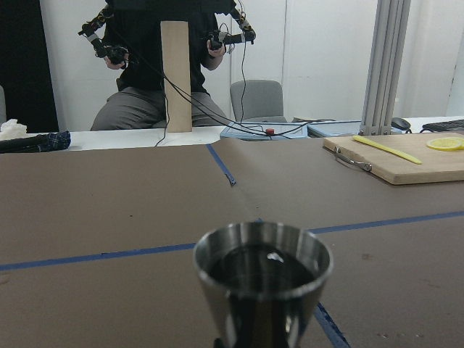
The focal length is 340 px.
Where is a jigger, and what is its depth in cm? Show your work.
Pixel: (264, 272)
Endpoints: (201, 284), (323, 284)
Size in pixels = 323 - 201 = 122 px
Physical size ≈ 5.8 cm
Depth = focal length × physical size / size in pixels = 340 × 5.8 / 122 = 16.2 cm
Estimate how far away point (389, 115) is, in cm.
74.2
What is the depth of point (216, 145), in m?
0.71
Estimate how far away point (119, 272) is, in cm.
30.1
